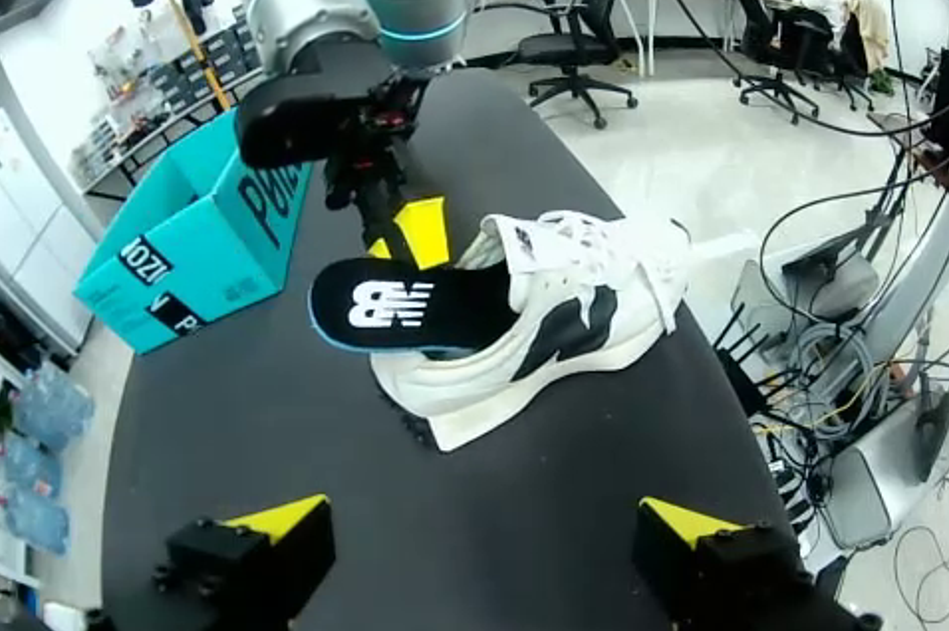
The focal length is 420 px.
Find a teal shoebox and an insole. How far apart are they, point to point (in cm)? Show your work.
Teal shoebox: pixel (197, 245), depth: about 37.1 cm
Insole: pixel (374, 304), depth: about 23.0 cm
Gap in the image plane: about 26.5 cm
Depth gap = 37.1 - 23.0 = 14.1 cm
Total distance = sqrt(gap in the image plane^2 + depth gap^2) = sqrt(26.5^2 + 14.1^2) = 30.0 cm
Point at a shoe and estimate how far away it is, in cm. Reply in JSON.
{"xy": [598, 288], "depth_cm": 28.1}
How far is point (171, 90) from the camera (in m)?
1.744
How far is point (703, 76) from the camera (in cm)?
225.0
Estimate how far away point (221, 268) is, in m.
0.407
